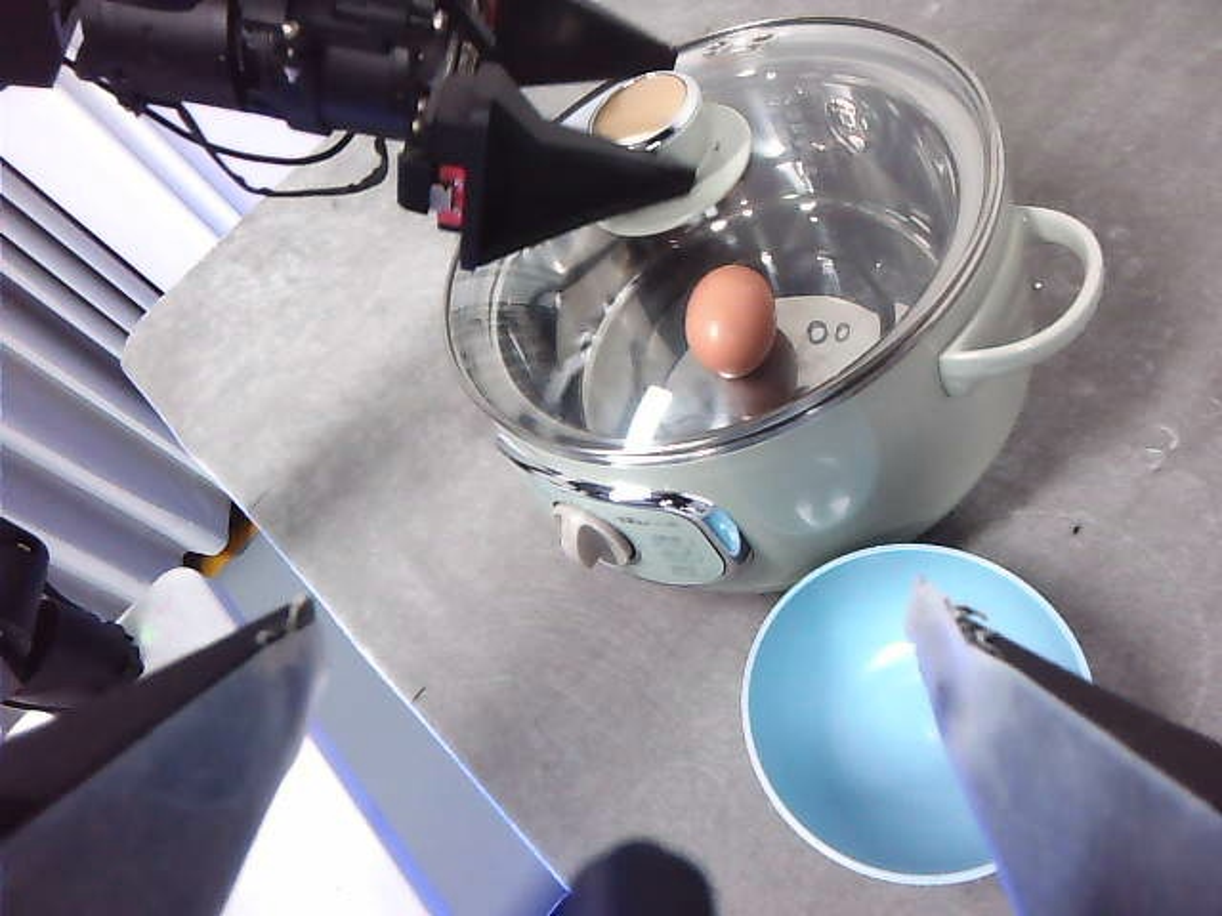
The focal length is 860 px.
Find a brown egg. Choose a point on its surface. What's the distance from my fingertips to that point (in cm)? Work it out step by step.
Where the fingertips would meet: at (625, 621), depth ≈ 13.4 cm
Brown egg: at (732, 315), depth ≈ 38.3 cm
Forward = object depth - fingertip depth = 38.3 - 13.4 = 24.9 cm
Right of the fingertips ≈ 4.7 cm
Down from the fingertips ≈ -8.8 cm
Straight-line distance = sqrt(forward^2 + right^2 + down^2) = sqrt(24.9^2 + 4.7^2 + (-8.8)^2) = 26.8 cm
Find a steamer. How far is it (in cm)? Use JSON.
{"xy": [860, 458], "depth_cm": 31.1}
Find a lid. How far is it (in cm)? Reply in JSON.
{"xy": [841, 155], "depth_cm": 39.1}
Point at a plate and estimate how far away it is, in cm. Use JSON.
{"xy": [896, 708], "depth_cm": 34.7}
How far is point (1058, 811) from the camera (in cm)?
9.7
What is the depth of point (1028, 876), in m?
0.10
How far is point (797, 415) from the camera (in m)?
0.29
